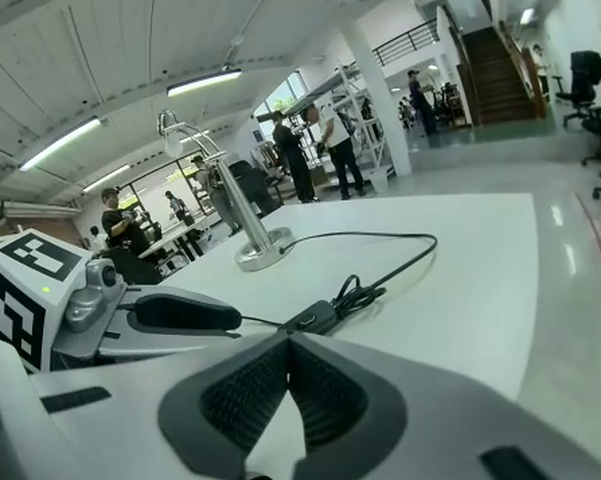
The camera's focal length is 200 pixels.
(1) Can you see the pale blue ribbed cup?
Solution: No
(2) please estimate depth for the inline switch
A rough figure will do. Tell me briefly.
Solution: In this image, the depth of the inline switch is roughly 19 cm.
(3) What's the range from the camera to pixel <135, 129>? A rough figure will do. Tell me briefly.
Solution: Pixel <135, 129> sits 293 cm from the camera.
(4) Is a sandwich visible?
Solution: No
